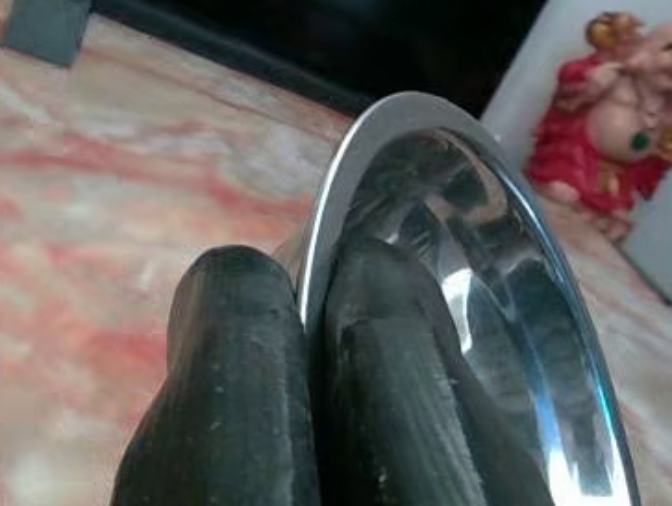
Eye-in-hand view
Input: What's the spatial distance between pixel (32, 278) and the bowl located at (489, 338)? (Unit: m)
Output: About 0.252 m, straight-line.
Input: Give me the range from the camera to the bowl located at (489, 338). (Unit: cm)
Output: It's 20.3 cm away.
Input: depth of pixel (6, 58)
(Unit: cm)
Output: 61.3 cm or so.
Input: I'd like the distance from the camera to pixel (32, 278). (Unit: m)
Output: Depth: 0.365 m.
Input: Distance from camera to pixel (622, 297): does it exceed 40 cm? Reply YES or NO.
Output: YES
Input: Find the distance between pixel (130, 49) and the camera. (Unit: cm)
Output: Depth: 79.0 cm.
